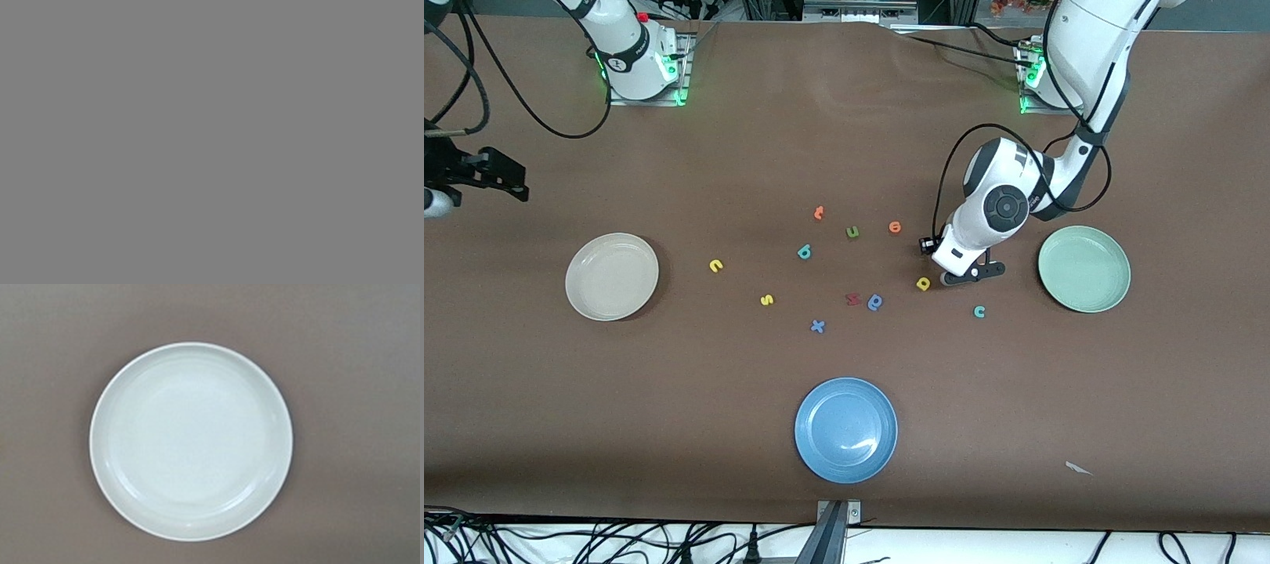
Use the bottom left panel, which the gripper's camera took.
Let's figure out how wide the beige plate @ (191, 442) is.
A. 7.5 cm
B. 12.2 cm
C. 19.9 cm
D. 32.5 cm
C. 19.9 cm
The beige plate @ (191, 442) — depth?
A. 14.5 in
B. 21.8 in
B. 21.8 in
